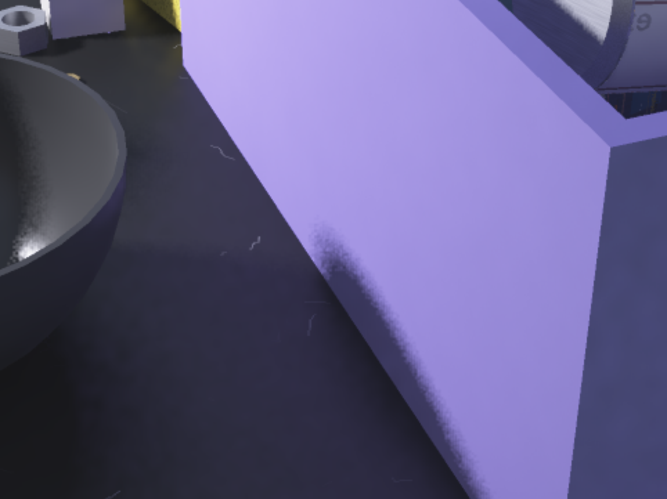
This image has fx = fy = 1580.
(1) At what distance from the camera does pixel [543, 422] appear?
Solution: 45.9 cm
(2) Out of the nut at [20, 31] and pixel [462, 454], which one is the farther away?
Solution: The nut at [20, 31]
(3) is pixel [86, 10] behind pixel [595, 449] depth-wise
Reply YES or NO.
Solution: YES
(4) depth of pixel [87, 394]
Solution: 57.0 cm
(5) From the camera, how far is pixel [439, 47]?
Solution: 47.2 cm
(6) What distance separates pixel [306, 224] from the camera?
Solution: 63.6 cm
